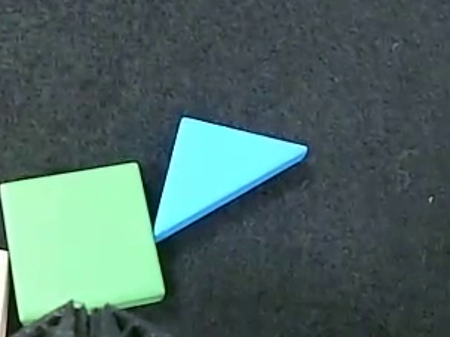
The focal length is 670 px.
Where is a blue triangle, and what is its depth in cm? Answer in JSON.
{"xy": [219, 162], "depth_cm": 17.5}
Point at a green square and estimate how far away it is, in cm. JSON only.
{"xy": [80, 238], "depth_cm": 16.6}
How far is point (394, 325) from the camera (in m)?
0.173
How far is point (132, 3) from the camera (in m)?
0.197
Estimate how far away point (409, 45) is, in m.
0.199
